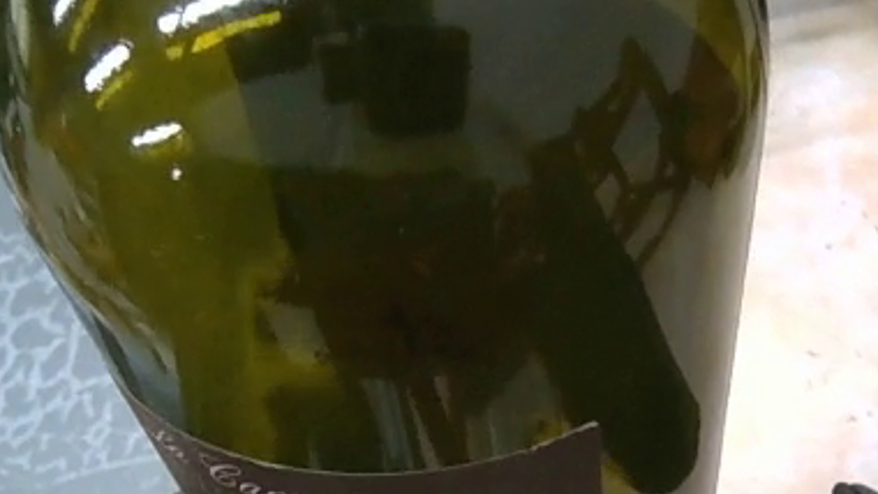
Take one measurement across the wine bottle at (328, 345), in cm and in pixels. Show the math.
True size ≈ 5.8 cm
Endpoints: (100, 345), (731, 345)
Size in pixels = 731 - 100 = 631 px
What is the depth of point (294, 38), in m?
0.07
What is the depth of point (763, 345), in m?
0.39
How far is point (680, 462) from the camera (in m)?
0.10
